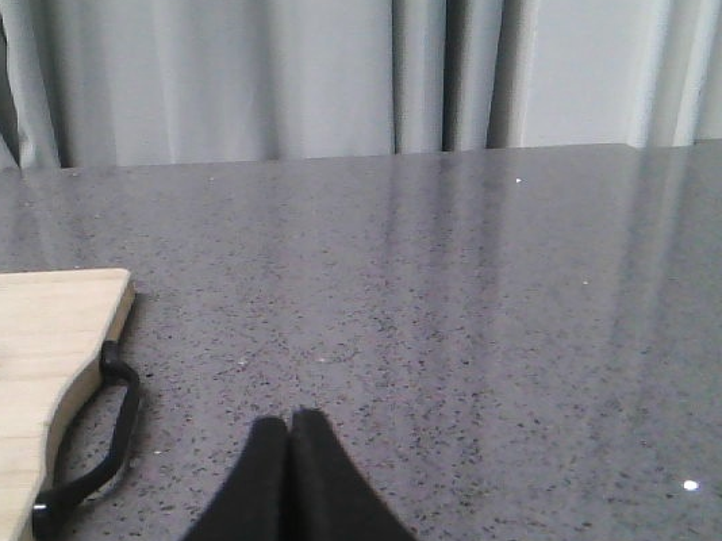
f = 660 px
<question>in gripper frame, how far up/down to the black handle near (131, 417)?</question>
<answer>The gripper should go 7.3 centimetres down.</answer>
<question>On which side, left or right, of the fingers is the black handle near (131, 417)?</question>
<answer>Pretty sure it's left.</answer>
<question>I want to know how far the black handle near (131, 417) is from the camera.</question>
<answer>About 26.6 centimetres from the camera.</answer>
